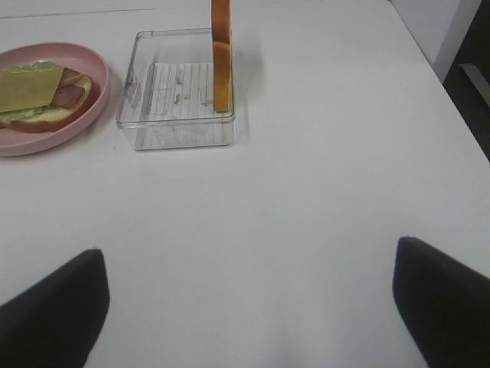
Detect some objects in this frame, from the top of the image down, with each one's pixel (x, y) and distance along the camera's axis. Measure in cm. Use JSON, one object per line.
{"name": "pink plate", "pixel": [83, 59], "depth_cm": 55.1}
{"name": "sandwich", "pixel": [44, 96], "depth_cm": 47.6}
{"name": "clear plastic basket", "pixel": [167, 102], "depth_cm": 51.0}

